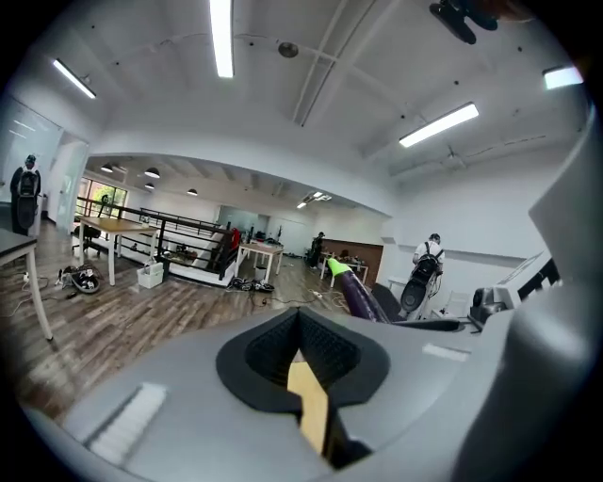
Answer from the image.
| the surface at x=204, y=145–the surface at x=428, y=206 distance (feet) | 16.1 |
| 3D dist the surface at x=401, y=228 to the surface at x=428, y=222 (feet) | 2.3 |
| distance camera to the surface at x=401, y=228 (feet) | 10.6 |
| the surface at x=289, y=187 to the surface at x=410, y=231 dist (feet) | 14.0 |
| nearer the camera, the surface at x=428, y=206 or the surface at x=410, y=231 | surface at x=428, y=206 |
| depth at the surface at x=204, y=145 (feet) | 7.0 |
